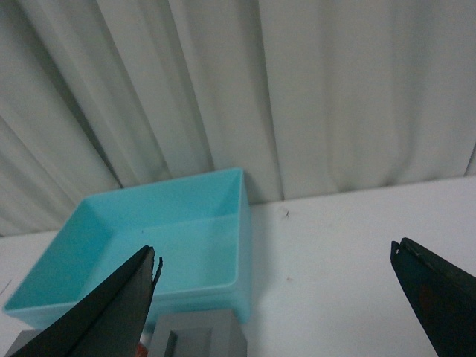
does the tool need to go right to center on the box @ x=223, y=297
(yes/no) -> No.
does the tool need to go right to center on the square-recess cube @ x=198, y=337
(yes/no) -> No.
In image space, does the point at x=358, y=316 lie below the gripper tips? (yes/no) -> Yes.
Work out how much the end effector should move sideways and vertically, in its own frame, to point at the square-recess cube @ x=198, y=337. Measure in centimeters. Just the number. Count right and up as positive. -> (-5.4, -24.5)
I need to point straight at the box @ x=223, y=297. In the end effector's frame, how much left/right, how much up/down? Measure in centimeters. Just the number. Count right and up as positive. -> (-2.6, -22.2)
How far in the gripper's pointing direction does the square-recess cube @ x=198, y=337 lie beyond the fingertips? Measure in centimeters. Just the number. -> 12.2
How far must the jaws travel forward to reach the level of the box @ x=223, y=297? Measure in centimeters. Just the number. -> 15.7
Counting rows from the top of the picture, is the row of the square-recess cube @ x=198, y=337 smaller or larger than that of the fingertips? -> Larger.
